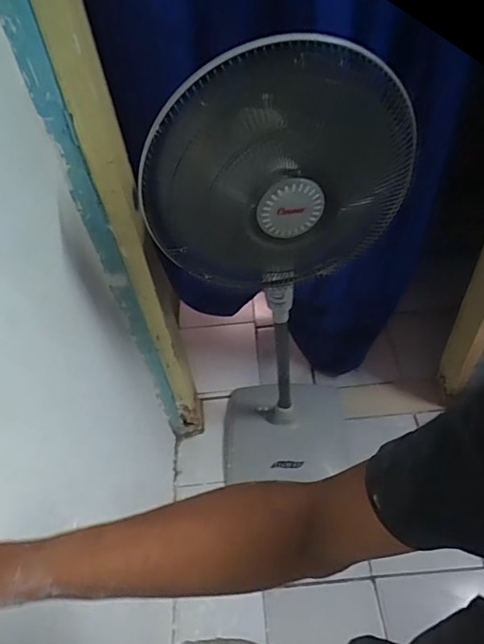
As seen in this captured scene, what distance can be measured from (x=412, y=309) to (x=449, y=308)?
5.28 inches

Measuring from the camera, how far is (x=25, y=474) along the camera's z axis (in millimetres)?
1147

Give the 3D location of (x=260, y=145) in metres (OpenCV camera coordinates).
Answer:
(0.024, -0.236, 0.657)

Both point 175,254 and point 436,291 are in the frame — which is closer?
point 175,254

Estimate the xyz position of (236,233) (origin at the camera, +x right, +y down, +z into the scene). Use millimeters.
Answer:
(-8, -137, 757)

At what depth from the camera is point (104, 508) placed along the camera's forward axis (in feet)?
4.186

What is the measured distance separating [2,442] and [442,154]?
113.2 cm

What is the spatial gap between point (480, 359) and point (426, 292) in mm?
270

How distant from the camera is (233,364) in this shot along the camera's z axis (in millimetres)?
1787

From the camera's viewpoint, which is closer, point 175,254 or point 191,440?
point 175,254

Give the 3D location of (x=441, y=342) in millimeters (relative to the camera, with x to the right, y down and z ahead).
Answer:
(685, 70, 1682)

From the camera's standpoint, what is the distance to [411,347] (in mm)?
1667

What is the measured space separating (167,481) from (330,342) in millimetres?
654

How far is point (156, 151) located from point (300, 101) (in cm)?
22.8

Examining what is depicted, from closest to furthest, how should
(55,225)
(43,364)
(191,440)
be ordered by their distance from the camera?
(55,225) < (43,364) < (191,440)

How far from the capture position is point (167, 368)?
127.9 centimetres

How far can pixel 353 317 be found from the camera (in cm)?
148.7

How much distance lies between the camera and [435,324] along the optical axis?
1636mm

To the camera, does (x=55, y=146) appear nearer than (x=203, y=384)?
Yes

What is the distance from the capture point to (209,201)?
706 mm

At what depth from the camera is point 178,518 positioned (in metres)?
0.358

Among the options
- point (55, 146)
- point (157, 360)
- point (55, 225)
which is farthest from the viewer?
point (157, 360)

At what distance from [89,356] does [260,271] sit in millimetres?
505
